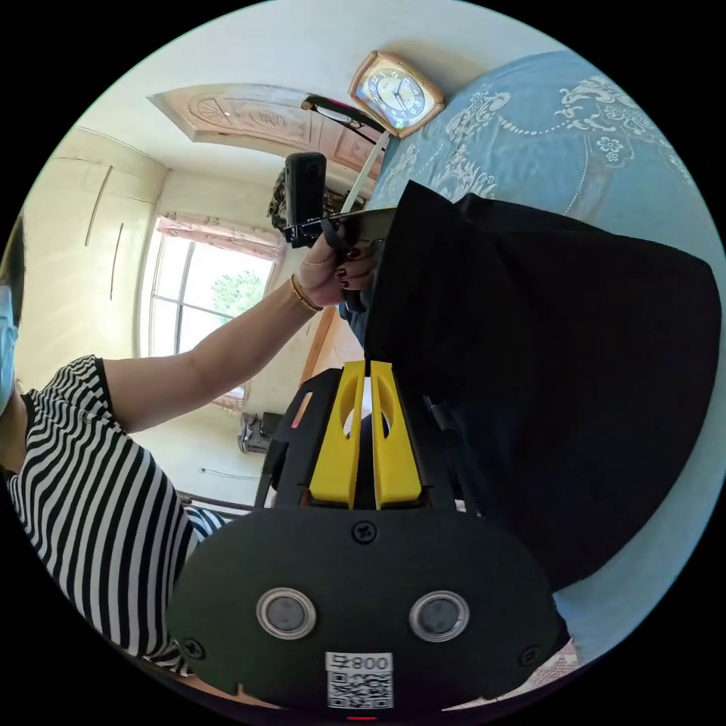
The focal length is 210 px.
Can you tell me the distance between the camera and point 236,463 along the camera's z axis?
9.213 feet

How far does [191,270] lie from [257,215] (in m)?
1.23

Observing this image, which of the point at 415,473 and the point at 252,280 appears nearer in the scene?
the point at 415,473

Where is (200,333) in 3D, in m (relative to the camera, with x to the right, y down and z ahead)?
(-2.517, -0.554, 2.744)

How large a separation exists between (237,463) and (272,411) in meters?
1.13

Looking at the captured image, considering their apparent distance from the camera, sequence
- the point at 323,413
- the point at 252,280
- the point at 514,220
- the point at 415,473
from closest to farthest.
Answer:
the point at 415,473 < the point at 323,413 < the point at 514,220 < the point at 252,280

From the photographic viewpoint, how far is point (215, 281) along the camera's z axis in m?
2.41

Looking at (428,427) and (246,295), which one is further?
(246,295)

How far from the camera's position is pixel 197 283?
235.2 cm

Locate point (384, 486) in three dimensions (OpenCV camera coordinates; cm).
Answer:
(0.7, 3.7, 6.1)

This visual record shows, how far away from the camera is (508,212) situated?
0.539 ft

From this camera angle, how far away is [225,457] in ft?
9.13

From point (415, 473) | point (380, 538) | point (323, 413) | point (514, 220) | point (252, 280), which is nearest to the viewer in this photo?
point (380, 538)

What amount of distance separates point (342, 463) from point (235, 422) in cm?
403.1

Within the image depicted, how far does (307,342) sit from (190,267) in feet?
6.87

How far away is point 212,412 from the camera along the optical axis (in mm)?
3101

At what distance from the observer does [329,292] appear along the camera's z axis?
0.770ft

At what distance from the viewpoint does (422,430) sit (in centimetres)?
7.9

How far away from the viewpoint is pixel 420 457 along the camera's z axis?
0.226 ft

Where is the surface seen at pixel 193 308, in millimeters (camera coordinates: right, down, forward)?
(-2517, -913, 2513)

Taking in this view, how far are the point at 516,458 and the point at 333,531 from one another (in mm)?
142

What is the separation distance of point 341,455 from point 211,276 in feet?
11.02

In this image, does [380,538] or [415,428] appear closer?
[380,538]
